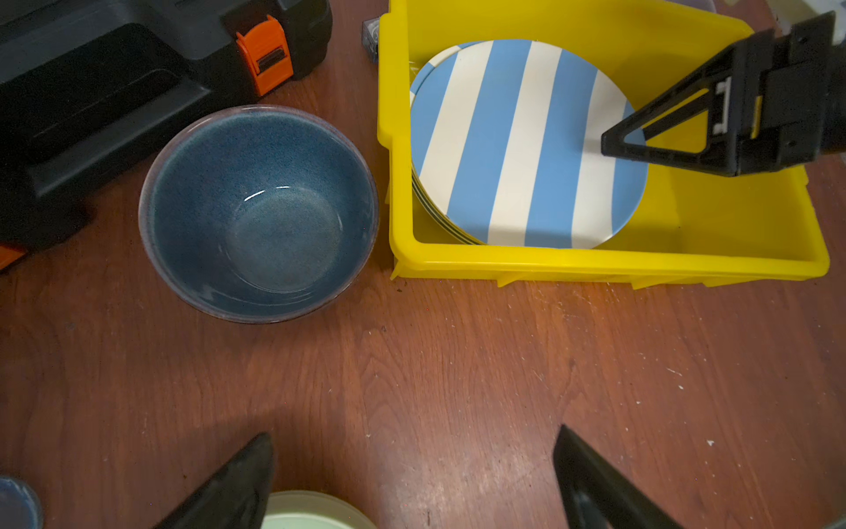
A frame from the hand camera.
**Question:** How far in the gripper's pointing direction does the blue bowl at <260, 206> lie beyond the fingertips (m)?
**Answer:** 0.186 m

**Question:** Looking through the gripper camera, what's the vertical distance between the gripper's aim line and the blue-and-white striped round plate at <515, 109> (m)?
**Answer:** 0.093 m up

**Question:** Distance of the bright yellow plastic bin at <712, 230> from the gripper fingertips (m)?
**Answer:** 0.400 m

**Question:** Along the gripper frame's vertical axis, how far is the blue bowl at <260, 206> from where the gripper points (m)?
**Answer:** 0.025 m up

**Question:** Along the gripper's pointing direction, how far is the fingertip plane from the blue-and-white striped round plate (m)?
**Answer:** 0.245 m

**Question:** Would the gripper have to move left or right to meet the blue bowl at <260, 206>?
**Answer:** Left

